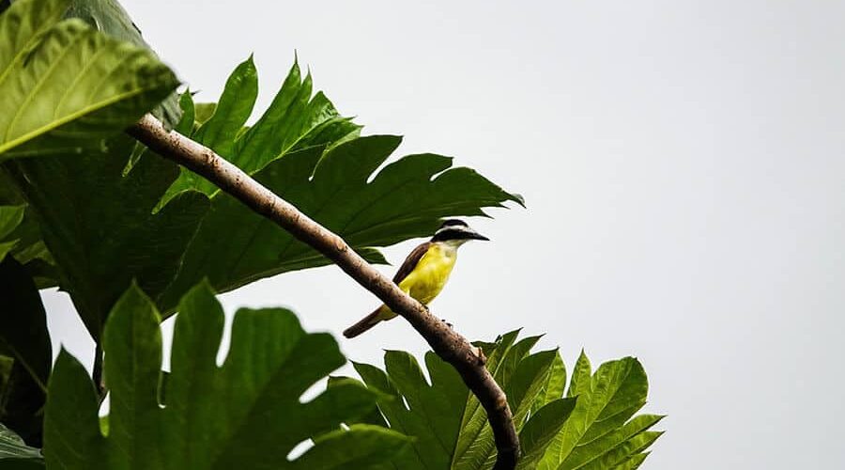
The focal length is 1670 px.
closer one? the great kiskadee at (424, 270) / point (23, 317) Pretty sure it's point (23, 317).
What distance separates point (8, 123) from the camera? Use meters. The depth is 1.08m.
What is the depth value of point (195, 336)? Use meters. Point (195, 336) sits about 1.12m away.
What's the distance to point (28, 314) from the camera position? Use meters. Depth: 1.38m.
